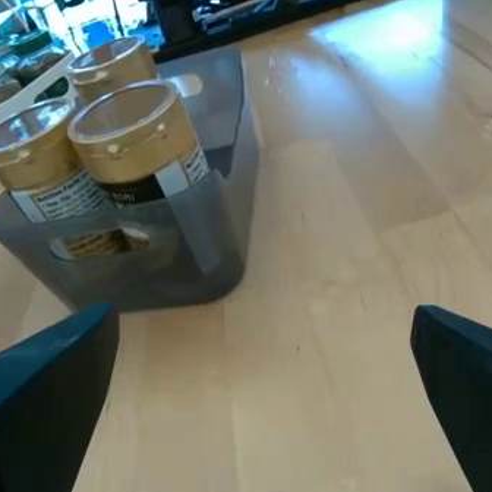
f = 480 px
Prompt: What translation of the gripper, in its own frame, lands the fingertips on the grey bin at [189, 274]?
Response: left: 2.9 centimetres, down: 4.9 centimetres, forward: 14.4 centimetres

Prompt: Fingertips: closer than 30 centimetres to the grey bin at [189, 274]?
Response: yes

